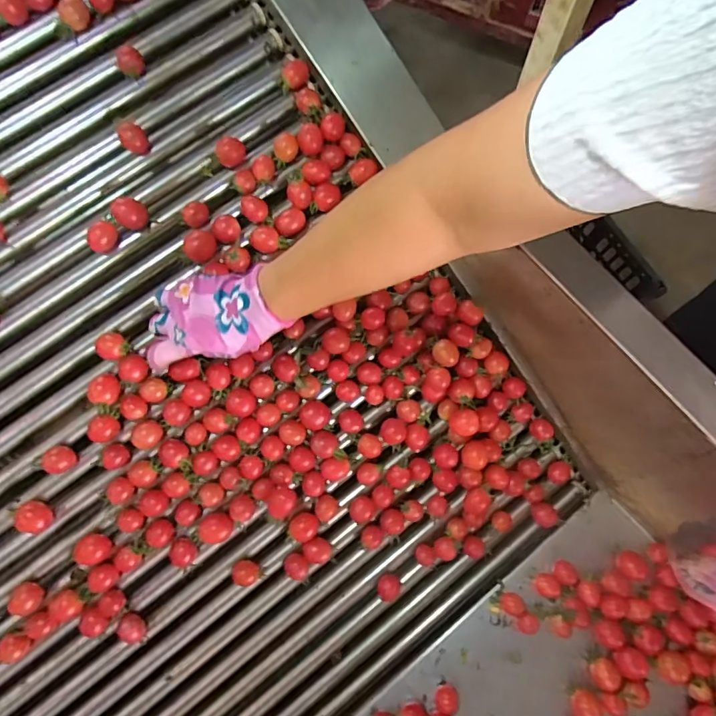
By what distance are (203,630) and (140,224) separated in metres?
0.453

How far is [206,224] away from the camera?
0.517 meters

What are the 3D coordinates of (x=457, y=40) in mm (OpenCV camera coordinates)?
(300, -953, 1440)

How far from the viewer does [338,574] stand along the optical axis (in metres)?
0.571

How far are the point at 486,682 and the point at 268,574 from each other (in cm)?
27.8

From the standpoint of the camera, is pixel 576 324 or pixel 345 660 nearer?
pixel 576 324

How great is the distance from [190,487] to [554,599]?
1.435ft

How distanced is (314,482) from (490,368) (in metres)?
0.245

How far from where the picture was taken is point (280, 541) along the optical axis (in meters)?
0.555

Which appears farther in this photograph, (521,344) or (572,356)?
(521,344)

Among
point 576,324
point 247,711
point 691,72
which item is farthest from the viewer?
point 247,711

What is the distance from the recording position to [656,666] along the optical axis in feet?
1.718

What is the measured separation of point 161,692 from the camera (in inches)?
21.05

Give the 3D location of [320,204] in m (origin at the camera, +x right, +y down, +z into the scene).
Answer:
(-0.042, -0.172, 0.535)

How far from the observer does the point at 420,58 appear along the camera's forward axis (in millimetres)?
1554

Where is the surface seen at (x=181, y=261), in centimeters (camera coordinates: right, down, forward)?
(-19.3, -10.5, 52.4)

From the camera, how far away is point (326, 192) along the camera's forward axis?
530 millimetres

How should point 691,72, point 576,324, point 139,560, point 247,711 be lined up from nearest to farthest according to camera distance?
point 691,72 → point 576,324 → point 139,560 → point 247,711

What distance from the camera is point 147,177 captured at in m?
0.524

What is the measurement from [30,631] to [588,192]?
24.66 inches

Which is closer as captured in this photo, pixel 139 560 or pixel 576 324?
pixel 576 324

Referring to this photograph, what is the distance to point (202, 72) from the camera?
534 mm

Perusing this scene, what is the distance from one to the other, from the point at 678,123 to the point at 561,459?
519 mm
